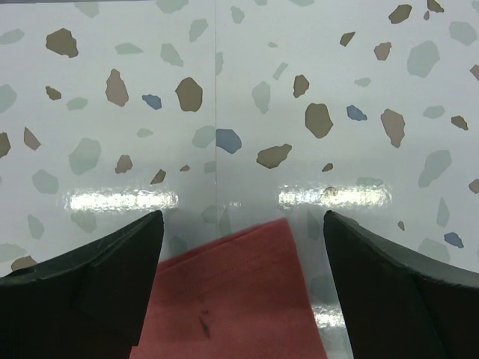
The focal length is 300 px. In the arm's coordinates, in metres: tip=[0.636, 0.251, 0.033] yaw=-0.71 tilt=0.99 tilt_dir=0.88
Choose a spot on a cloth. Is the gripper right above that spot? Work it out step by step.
Cloth: pixel (228, 299)
Spot straight below the gripper: (243, 219)
Offset right in the image ≈ -0.008 m
Offset up in the image ≈ -0.043 m
Image right, in the arm's axes = (cos(yaw), sin(yaw)) = (cos(-0.71), sin(-0.71)) = (0.758, -0.652)
Image up, in the arm's axes = (-sin(yaw), cos(yaw)) = (0.652, 0.758)
Move = offset right × image right + offset up × image up = -0.008 × (0.758, -0.652) + (-0.043) × (0.652, 0.758) = (-0.034, -0.027) m
Goal = tip + move = (0.636, 0.251) + (-0.034, -0.027) = (0.602, 0.224) m
Distance to move = √((-0.034)² + (-0.027)²) = 0.043 m
Lined up (within 0.02 m)? 0.043 ≥ 0.02, so no
